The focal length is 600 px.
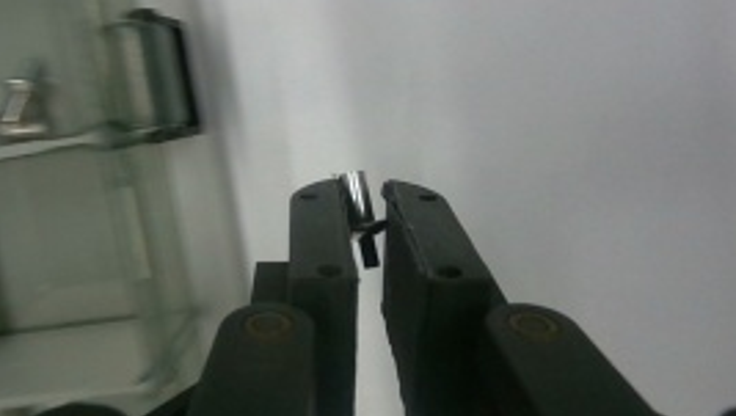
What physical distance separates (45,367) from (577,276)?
5.02 inches

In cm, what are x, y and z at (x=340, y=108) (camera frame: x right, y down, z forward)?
(-0.7, -2.4, 14.5)

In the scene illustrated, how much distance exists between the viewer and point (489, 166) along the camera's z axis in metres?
0.15

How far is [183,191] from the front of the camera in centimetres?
14.7

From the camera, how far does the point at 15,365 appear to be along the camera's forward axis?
0.13 metres

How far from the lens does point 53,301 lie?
0.15 metres

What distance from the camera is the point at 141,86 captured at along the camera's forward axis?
0.365ft

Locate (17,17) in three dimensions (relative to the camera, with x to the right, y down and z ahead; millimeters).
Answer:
(-85, -46, 137)

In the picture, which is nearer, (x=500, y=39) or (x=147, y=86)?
(x=147, y=86)

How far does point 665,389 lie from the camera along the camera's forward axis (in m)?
0.16

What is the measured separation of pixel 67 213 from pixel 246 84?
0.06 meters

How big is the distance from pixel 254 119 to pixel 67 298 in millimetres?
69

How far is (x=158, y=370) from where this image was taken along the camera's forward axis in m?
0.10

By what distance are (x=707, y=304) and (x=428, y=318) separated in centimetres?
11.4

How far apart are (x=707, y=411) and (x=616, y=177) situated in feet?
0.22

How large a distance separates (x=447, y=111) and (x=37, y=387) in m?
0.11

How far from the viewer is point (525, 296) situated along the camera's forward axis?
0.509ft

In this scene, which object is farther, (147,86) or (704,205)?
(704,205)

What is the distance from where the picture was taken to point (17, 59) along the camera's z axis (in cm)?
13.8

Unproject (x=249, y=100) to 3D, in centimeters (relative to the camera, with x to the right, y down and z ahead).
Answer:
(-2.9, -2.6, 14.3)

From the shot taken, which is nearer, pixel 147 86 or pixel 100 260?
pixel 147 86
